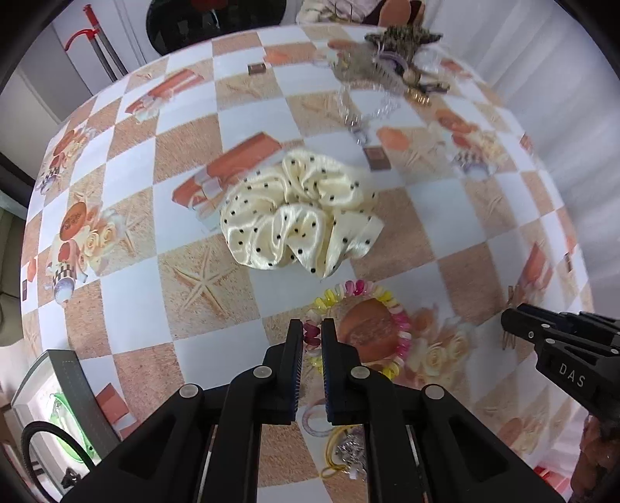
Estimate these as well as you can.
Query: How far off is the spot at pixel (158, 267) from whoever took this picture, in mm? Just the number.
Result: 149
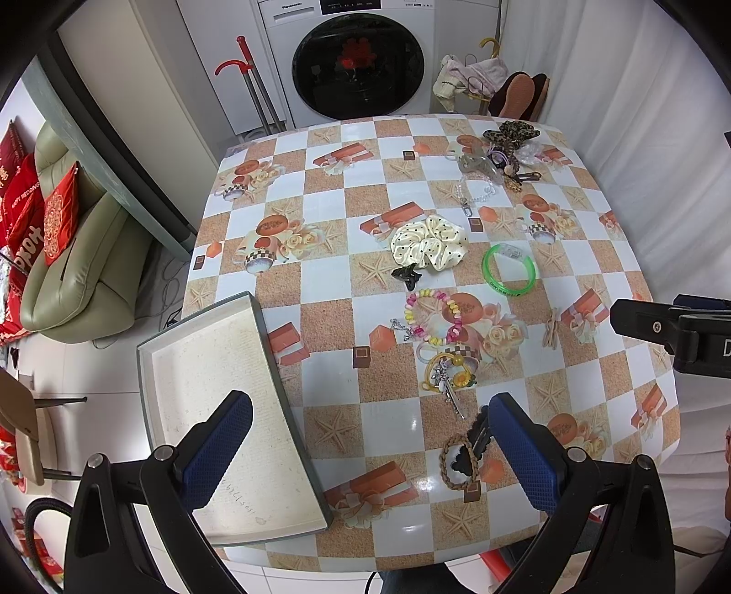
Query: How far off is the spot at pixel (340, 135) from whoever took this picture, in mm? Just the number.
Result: 467
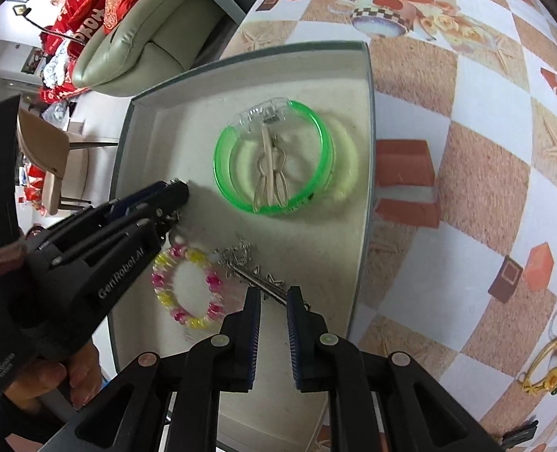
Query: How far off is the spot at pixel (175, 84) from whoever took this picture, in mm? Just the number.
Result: 159
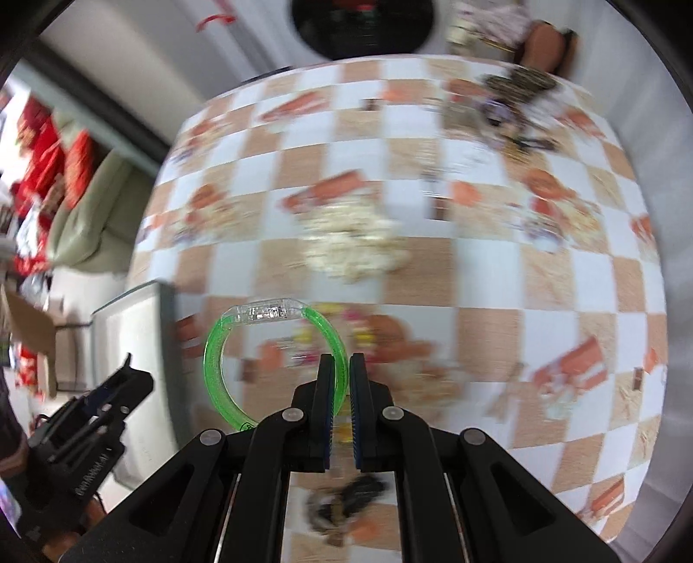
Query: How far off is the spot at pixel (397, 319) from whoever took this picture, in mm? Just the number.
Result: 226
